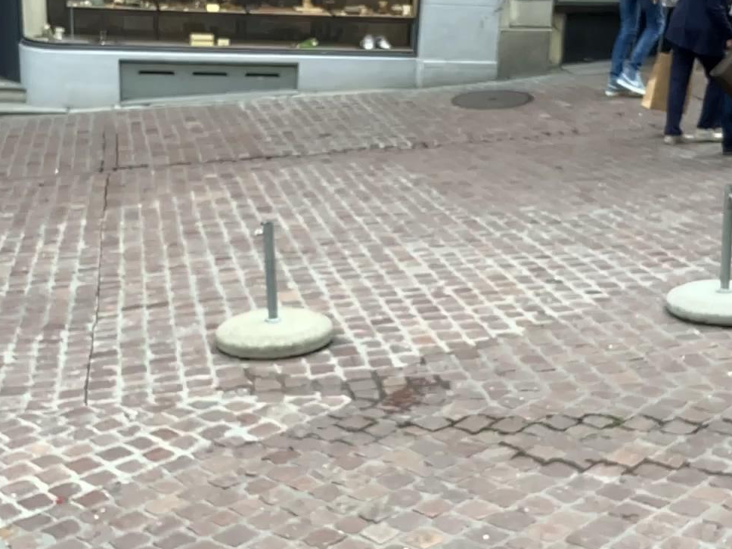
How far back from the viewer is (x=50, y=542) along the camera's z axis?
10.7ft

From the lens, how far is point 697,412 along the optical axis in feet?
13.0

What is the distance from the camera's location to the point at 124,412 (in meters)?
4.15

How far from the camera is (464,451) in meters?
3.71

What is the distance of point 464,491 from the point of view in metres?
3.44

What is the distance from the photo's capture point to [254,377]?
174 inches
